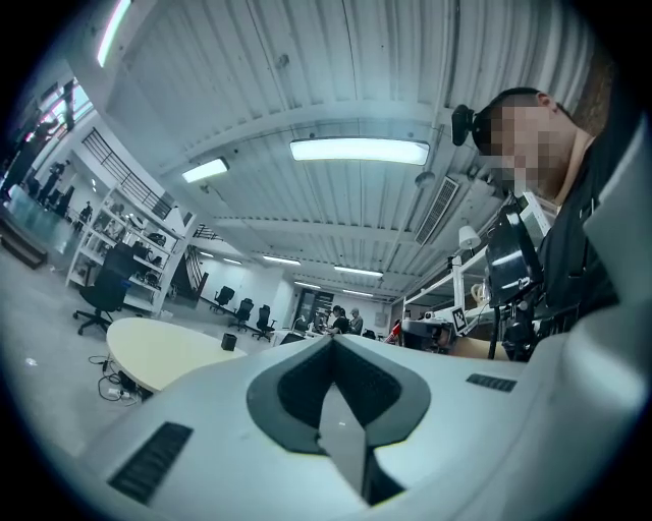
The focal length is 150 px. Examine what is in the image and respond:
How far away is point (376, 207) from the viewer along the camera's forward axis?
83.51 inches

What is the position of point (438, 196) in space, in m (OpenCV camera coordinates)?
(1.227, -0.674, 1.409)

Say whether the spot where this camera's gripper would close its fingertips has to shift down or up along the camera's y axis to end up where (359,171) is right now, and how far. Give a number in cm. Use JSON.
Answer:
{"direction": "up", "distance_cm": 108.2}

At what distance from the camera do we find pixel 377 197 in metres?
1.959

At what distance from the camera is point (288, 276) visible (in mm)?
5336

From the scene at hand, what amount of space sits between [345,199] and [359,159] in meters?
0.999

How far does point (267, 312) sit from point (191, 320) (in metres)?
2.372

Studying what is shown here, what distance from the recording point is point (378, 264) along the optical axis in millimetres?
3809

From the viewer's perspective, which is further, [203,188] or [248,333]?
[248,333]

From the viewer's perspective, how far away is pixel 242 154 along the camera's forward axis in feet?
5.585

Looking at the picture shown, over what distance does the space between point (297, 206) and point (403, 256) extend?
2.471 meters

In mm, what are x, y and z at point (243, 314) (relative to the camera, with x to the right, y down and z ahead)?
(-2896, 1997, 4830)

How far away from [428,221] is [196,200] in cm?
483.5

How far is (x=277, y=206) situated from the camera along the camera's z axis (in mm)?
2653

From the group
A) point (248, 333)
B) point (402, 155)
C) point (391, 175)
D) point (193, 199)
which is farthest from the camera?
point (248, 333)

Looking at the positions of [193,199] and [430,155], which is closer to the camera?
[430,155]

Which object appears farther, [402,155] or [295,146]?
[295,146]

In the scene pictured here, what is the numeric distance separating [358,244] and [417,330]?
3.021 m

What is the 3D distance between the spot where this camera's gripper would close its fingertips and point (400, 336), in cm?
26.1

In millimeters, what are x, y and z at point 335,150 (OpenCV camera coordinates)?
(74, -904, 1130)

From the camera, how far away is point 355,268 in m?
3.681

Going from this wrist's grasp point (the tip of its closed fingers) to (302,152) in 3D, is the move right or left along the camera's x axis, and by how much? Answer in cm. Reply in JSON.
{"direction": "left", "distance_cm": 23.0}

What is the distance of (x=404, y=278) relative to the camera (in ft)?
13.536

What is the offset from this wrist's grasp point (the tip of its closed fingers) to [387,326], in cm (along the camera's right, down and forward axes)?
(202.9, 223.7, 460.9)

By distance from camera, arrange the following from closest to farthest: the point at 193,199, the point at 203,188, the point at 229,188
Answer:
the point at 203,188 < the point at 229,188 < the point at 193,199

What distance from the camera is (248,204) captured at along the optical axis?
277.8 centimetres

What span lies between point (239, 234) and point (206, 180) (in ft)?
6.846
